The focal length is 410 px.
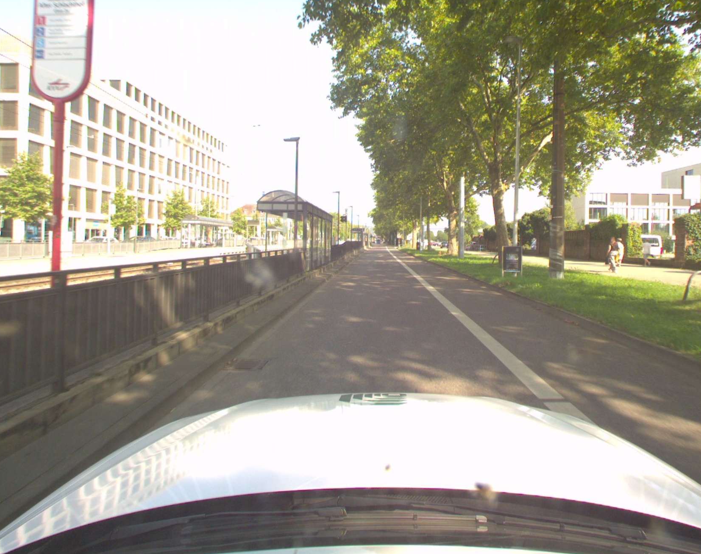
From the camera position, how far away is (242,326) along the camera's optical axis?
270 inches

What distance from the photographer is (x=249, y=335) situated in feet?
21.3

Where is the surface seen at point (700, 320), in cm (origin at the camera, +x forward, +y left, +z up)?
(679, -592, -71)

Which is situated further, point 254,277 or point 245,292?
point 254,277

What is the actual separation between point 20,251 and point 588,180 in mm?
38299

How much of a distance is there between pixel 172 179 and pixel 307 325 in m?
72.0

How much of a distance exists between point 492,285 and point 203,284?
9.35 metres

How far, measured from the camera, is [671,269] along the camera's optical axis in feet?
63.5

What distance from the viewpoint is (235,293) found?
7540 mm

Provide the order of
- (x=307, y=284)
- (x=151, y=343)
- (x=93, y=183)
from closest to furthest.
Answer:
(x=151, y=343), (x=307, y=284), (x=93, y=183)

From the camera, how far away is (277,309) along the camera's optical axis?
28.3ft

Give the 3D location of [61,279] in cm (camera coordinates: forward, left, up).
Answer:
(1466, 991, -3)

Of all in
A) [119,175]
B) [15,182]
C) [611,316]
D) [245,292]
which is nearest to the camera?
[611,316]

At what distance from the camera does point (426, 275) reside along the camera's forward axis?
17.4m

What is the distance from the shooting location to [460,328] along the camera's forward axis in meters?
7.09

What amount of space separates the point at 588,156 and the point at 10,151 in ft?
169

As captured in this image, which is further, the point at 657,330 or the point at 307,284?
the point at 307,284

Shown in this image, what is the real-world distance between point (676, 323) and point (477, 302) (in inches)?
159

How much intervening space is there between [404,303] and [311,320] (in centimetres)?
271

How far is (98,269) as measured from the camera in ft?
66.1

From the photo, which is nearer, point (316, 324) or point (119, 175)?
point (316, 324)

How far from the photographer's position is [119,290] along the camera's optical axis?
29.4 ft

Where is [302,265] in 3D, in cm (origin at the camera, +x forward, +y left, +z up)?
(1418, 160, 42)
